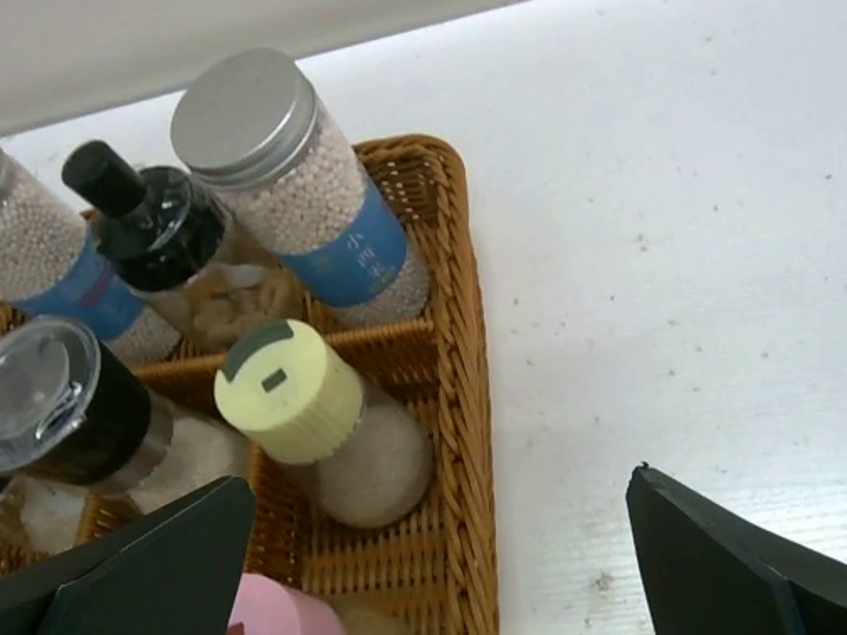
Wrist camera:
Compared with the fingertips, the wicker tray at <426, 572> sits off to the side by 0.010 m to the left.
Measured from the fingertips, the bottle at <340, 434> is 0.112 m away.
Projected onto the approach axis, the distance from the fingertips to the wicker tray comes to 0.057 m.
